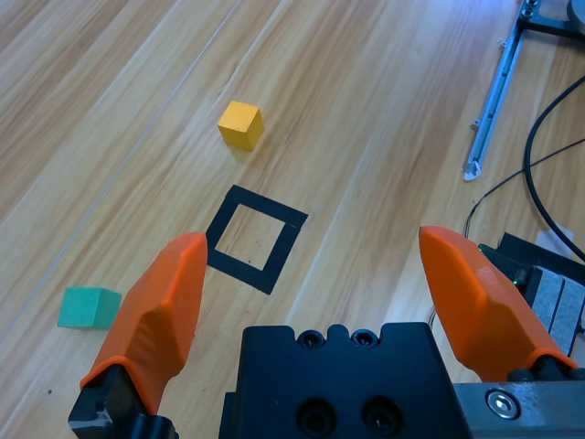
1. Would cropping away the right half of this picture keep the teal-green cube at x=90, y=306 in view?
Yes.
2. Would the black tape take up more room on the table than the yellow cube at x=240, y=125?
Yes.
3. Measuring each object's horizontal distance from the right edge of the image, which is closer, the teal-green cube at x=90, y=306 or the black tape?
The black tape.
